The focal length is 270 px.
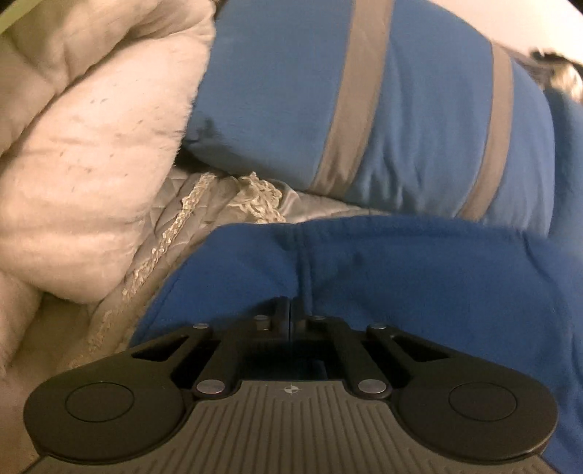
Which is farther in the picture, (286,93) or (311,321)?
(286,93)

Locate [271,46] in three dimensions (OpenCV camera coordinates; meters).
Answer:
(-0.021, -0.202, 0.239)

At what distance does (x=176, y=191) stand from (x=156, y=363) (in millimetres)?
196

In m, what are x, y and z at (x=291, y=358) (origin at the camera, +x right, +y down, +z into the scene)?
(0.000, 0.047, 0.099)

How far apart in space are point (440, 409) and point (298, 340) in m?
0.060

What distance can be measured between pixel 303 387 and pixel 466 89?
1.222ft

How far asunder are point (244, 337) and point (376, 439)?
57 mm

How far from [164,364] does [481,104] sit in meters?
0.409

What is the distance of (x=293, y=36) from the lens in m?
0.236

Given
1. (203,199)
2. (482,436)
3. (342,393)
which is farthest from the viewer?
(203,199)

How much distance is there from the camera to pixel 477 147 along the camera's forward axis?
285 mm

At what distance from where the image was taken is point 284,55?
0.243 metres

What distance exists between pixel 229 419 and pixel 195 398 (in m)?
0.012

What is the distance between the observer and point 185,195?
226 mm

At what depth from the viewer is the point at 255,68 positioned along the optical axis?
24.6cm

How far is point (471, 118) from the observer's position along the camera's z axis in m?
0.273

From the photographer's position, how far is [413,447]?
3.8 cm

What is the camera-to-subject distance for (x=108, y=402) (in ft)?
0.149

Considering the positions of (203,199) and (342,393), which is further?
(203,199)

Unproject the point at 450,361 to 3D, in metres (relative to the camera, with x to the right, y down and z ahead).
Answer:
(0.047, 0.036, 0.064)

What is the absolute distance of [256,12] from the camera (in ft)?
0.741

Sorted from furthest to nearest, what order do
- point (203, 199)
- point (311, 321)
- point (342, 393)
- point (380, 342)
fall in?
1. point (203, 199)
2. point (311, 321)
3. point (380, 342)
4. point (342, 393)
